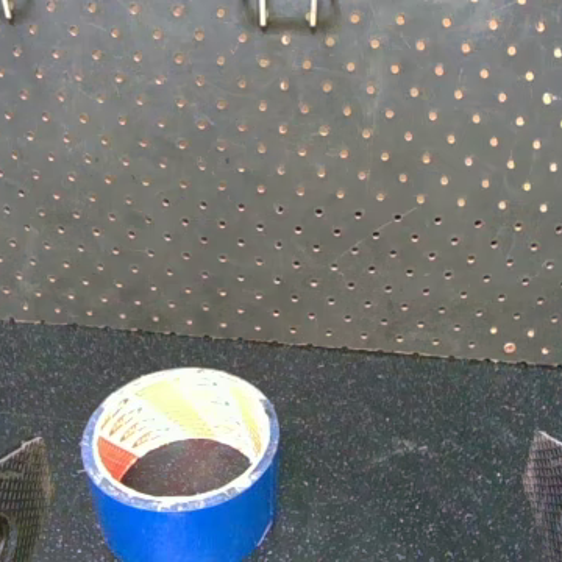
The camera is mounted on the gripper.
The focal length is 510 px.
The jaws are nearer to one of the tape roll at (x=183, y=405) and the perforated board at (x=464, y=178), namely the tape roll.
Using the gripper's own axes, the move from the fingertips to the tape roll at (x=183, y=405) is 6.0 cm left, 11.4 cm down and 13.9 cm forward.
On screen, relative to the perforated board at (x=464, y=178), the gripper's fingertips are lower.
